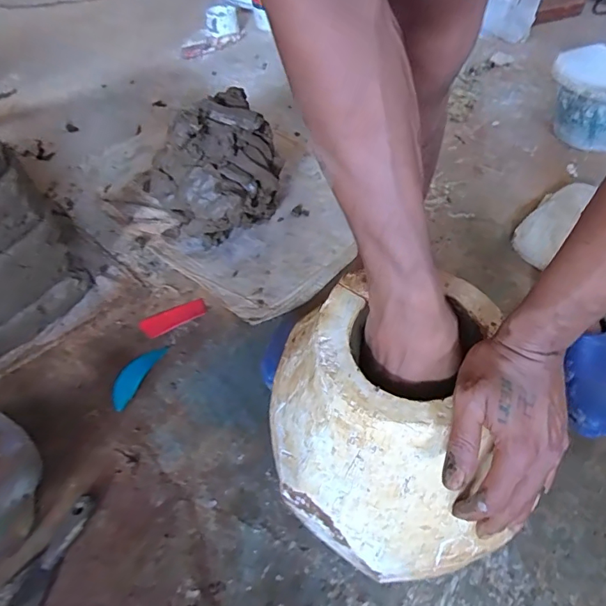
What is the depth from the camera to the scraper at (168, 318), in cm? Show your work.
Edge pixels: (140, 331), (206, 305)
Physical span across the line of sight ~ 12.7 cm
Span in the image = sqrt((206 - 140)**2 + (331 - 305)**2) = 71 px
Focal length ~ 470 px
Distance from the camera = focal length * physical span / span in the image = 470 * 12.7 / 71 = 84.1 cm
